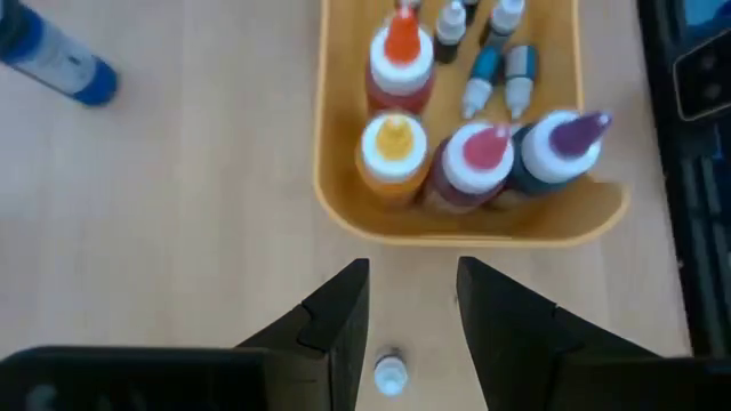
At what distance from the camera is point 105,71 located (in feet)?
0.844

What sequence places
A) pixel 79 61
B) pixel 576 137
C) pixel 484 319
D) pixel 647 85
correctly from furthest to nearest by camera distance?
1. pixel 647 85
2. pixel 79 61
3. pixel 576 137
4. pixel 484 319

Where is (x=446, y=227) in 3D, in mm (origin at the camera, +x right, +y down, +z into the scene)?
(49, 12, 234)

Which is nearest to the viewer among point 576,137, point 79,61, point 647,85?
point 576,137

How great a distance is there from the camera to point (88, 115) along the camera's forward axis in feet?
0.897

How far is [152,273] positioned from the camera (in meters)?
0.251

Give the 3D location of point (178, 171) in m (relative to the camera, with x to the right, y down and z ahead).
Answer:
(-0.136, -0.027, 0.263)

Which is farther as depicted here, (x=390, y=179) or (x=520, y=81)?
(x=520, y=81)

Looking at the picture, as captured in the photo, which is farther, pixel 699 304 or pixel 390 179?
pixel 699 304

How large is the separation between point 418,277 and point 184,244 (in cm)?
16.2

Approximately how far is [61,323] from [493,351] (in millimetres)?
293

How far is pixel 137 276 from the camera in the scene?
0.251m

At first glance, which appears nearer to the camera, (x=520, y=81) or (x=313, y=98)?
(x=520, y=81)

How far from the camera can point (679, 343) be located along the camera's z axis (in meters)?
0.234

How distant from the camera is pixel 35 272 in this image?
0.833 ft

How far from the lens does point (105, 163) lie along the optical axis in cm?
26.6

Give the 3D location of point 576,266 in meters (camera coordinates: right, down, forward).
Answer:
(0.137, 0.038, 0.243)

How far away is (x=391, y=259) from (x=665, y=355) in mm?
184

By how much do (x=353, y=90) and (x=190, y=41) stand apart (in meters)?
0.149

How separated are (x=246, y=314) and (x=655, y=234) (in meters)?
0.279

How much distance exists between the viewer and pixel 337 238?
0.825 feet

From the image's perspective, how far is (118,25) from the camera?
0.939 ft

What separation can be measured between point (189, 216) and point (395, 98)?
170 mm
